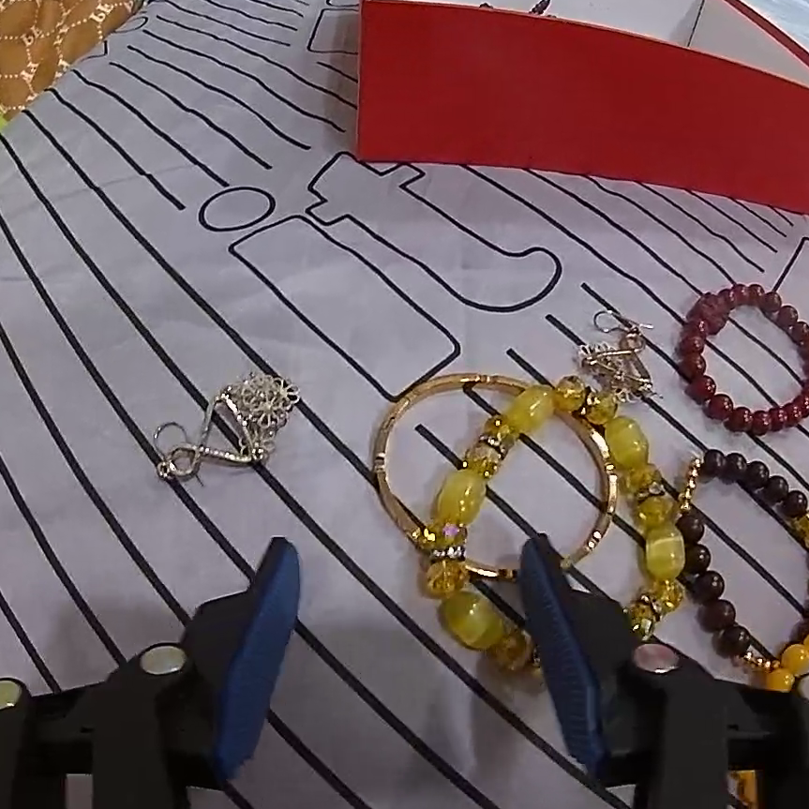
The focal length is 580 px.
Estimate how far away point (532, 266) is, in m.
0.18
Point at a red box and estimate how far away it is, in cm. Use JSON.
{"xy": [593, 99], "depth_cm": 17.8}
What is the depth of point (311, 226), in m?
0.18
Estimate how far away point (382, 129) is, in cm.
19.6
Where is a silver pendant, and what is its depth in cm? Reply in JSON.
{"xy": [228, 427], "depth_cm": 14.3}
